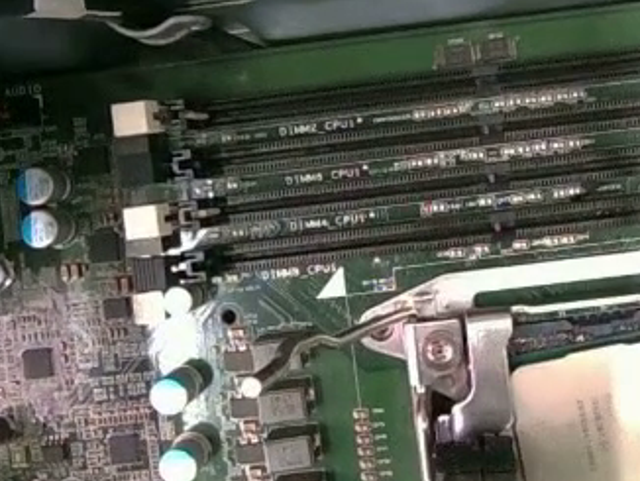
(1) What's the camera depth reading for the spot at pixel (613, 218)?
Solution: 15.9 cm
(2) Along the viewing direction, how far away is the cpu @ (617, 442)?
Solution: 15.8 cm
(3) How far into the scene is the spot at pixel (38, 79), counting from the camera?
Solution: 17.6 cm
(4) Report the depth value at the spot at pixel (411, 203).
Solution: 16.5 cm
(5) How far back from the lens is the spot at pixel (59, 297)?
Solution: 18.0 cm
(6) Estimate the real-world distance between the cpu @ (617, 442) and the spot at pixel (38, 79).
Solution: 14.6 cm
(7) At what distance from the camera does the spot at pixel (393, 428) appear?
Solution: 17.1 cm
